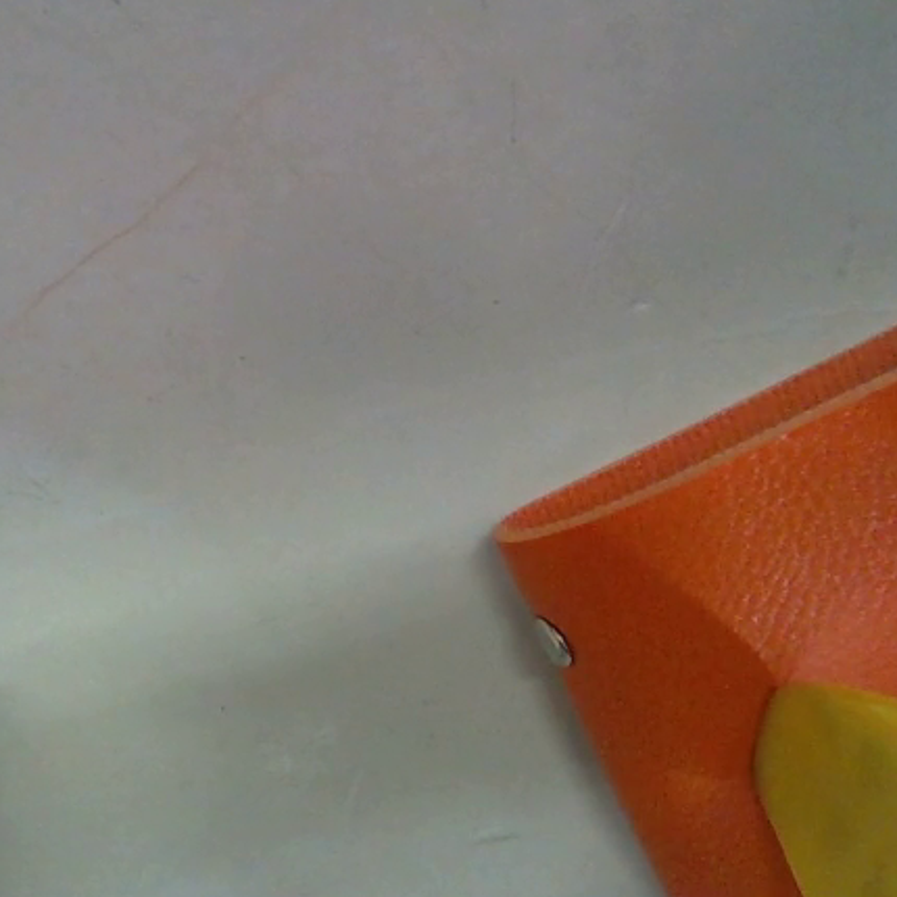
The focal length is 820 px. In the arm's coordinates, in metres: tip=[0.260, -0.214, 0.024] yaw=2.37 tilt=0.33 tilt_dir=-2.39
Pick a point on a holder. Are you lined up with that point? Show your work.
Holder: pixel (793, 549)
Where the gripper would land: (347, 692)
Gap right in the picture ~ 0.047 m
Gap up in the picture ~ 0.021 m
Picture right, in the arm's axes = (cos(yaw), sin(yaw)) = (cos(2.37), sin(2.37)) = (-0.717, 0.697)
Picture up, in the arm's axes = (-sin(yaw), cos(yaw)) = (-0.697, -0.717)
Move = gap right * picture right + gap up * picture up = 0.047 * (-0.717, 0.697) + 0.021 * (-0.697, -0.717) = (-0.048, 0.018) m
Goal = tip + move = (0.260, -0.214) + (-0.048, 0.018) = (0.212, -0.196) m
Distance to move = sqrt((-0.048)**2 + 0.018**2) = 0.051 m
Lined up (within 0.02 m)? 0.051 >= 0.02, so no
